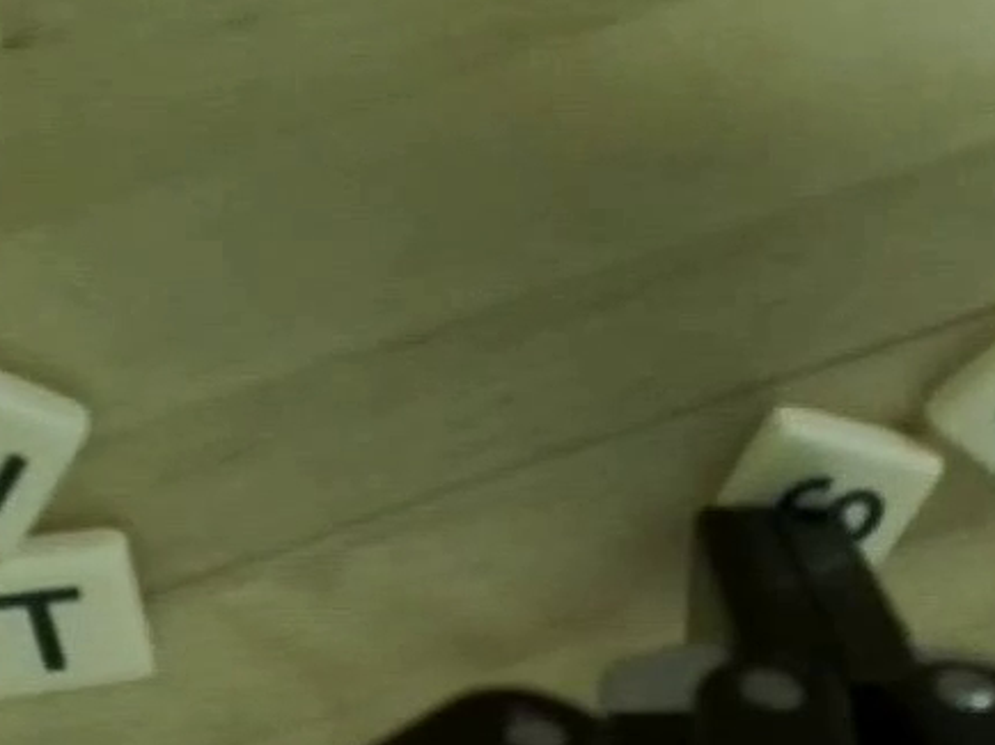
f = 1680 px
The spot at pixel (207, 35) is 0.0 centimeters above the work surface.
